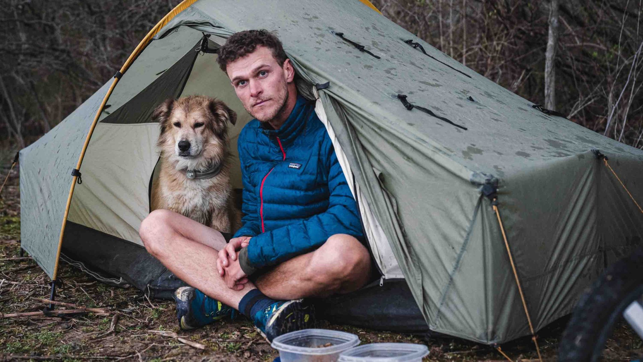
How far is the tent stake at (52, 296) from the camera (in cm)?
307.0
